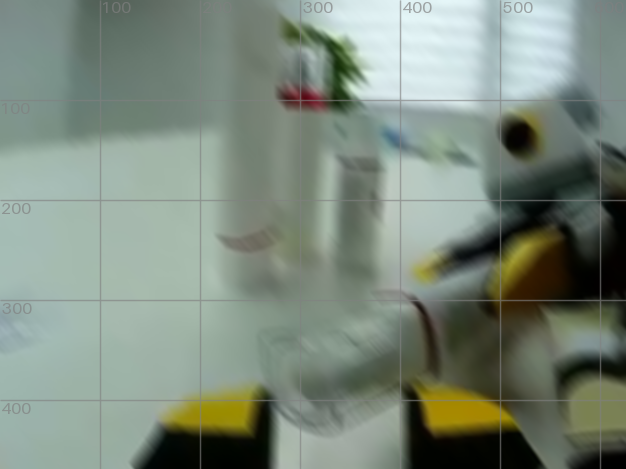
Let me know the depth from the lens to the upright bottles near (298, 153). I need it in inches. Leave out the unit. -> 12.1
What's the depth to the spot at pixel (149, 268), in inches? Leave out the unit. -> 11.6
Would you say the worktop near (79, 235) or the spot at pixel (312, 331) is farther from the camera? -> worktop near (79, 235)
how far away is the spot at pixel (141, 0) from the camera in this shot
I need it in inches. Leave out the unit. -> 113.7
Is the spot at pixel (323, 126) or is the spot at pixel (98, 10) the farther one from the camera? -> spot at pixel (98, 10)
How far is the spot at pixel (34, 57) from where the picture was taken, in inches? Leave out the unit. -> 83.9
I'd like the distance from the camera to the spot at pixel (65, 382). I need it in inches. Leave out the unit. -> 6.4
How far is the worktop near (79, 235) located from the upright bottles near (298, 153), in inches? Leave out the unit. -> 8.7
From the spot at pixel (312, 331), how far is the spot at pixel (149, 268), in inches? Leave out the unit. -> 5.5
